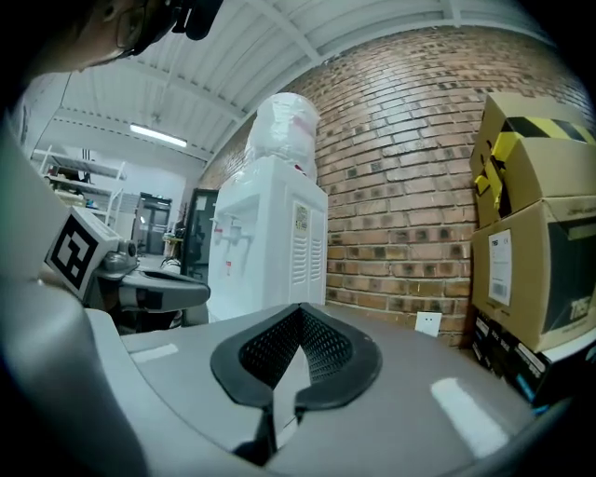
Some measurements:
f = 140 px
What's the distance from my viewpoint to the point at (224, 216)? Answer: 42.2 cm.
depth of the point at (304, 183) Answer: 38.1 cm.
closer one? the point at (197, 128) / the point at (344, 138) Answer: The point at (344, 138).
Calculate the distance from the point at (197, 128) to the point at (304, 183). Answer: 334.5 cm.
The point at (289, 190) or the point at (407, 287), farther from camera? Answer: The point at (407, 287).
